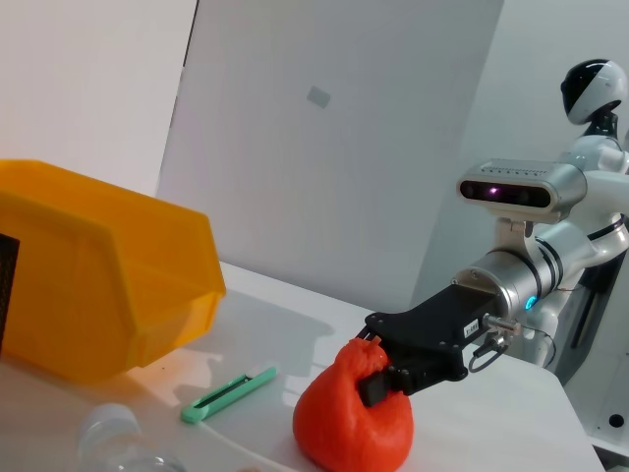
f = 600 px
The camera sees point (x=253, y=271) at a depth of 86.1 centimeters.
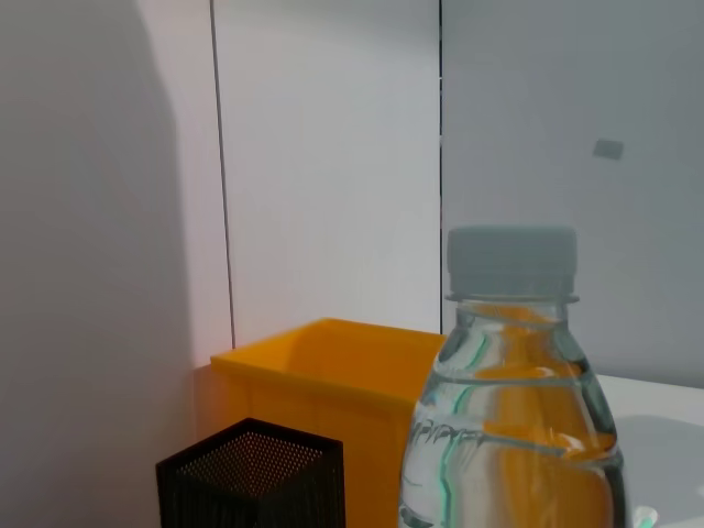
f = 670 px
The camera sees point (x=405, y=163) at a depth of 75.6 centimeters.
